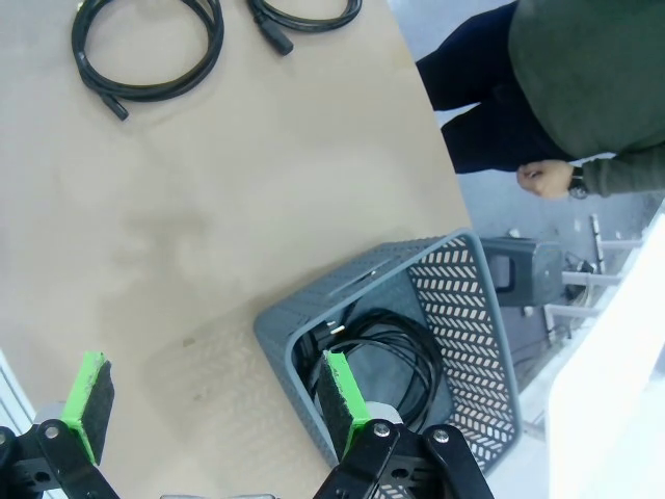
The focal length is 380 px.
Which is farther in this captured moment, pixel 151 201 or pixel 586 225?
pixel 586 225

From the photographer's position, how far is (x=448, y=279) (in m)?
0.391

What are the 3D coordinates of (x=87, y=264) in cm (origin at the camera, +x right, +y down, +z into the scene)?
(-26.9, 0.4, 37.0)

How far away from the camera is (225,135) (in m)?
0.385

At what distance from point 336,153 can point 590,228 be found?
1956 mm

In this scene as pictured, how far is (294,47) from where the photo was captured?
1.273ft

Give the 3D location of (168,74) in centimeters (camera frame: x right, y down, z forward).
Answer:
(-18.7, -22.2, 38.6)

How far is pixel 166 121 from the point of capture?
1.265 ft

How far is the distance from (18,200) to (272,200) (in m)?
0.307

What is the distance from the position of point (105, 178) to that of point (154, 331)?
183mm

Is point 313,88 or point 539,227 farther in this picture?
point 539,227

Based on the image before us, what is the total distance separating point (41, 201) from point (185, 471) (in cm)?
35.4

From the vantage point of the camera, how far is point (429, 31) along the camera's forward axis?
4.402 ft

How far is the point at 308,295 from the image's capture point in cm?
34.7

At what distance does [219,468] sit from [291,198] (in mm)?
310

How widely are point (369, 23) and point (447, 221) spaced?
0.254 m

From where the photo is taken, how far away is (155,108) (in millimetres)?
385

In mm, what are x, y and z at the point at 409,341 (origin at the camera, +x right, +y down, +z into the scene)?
(95, 91, 419)

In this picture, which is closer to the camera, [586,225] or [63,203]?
[63,203]

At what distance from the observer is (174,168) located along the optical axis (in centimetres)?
38.4

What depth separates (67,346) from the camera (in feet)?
1.186
